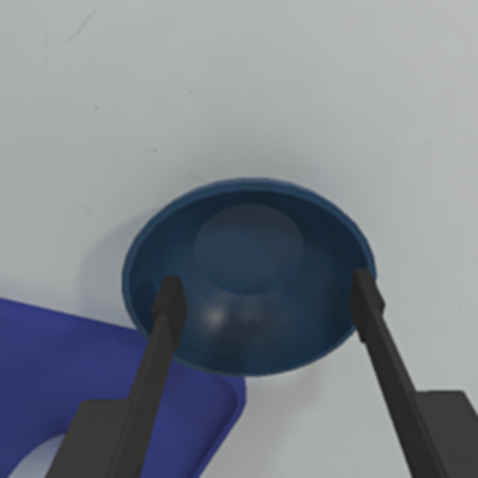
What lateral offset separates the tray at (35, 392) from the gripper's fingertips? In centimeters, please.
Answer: Should be 15.0 centimeters left.
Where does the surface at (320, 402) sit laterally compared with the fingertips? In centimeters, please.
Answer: 4.3 centimeters right or so.
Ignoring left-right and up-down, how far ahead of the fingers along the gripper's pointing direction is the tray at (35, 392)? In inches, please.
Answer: Estimated 1.2 inches.
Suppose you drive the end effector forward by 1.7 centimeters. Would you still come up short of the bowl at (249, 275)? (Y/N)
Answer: Y
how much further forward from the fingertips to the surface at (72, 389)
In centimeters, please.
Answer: Looks like 3.1 centimeters.
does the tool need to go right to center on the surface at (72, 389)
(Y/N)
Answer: N
